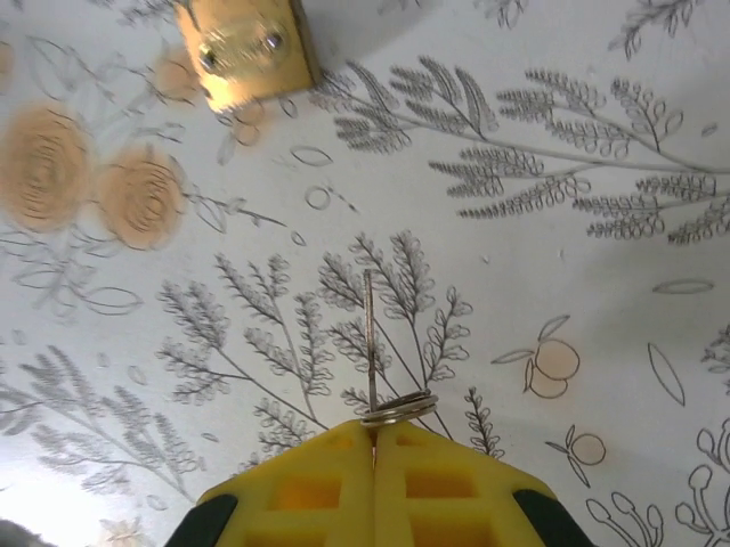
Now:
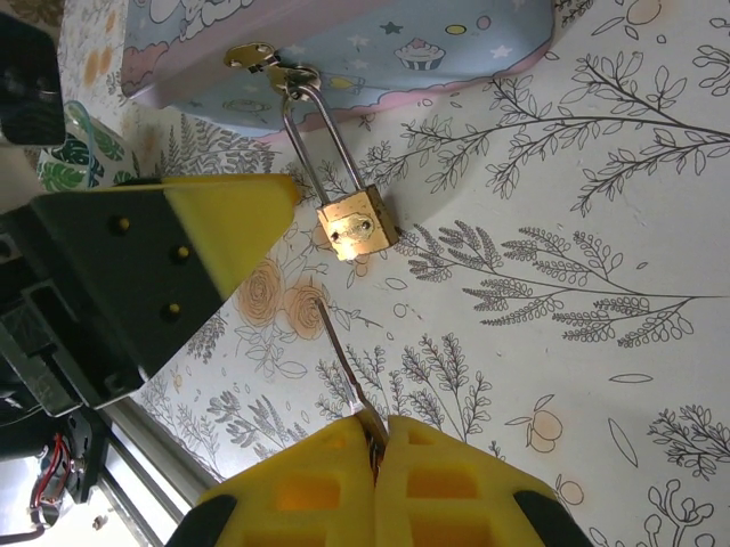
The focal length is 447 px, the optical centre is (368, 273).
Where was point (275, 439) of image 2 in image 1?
[77, 415]
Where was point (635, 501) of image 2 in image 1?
[678, 451]
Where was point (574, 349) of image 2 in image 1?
[603, 249]
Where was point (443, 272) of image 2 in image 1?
[396, 139]
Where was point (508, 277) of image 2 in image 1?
[505, 146]
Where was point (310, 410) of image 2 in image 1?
[147, 364]
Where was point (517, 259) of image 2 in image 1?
[521, 119]
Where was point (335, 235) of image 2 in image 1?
[212, 57]
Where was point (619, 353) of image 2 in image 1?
[670, 253]
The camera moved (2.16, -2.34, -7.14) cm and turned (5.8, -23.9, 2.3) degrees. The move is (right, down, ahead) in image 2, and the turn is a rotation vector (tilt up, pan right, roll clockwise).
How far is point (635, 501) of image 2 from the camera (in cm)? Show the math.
Match in image 1: (678, 451)
Lens distortion: small
Corrected for the turn = (678, 451) rotated by (-5.8, 23.9, -2.3) degrees = (1164, 611)
Parallax in x = 1164 - 635 = 529 px
Pixels from centre = 1164 - 368 = 796 px
Depth = (focal length · move right - pixels from centre · move ahead) / parallax = (447 · 2.16 - 796 · (-7.14)) / 529 = (965.52 - (-5683.44)) / 529 = 6648.96 / 529 = 12.6 cm
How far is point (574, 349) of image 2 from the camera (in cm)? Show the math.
Match in image 1: (603, 249)
Lens distortion: small
Corrected for the turn = (603, 249) rotated by (-5.8, 23.9, -2.3) degrees = (931, 276)
Parallax in x = 931 - 574 = 357 px
Pixels from centre = 931 - 368 = 563 px
Depth = (focal length · move right - pixels from centre · move ahead) / parallax = (447 · 2.16 - 563 · (-7.14)) / 357 = (965.52 - (-4019.82)) / 357 = 4985.34 / 357 = 14.0 cm
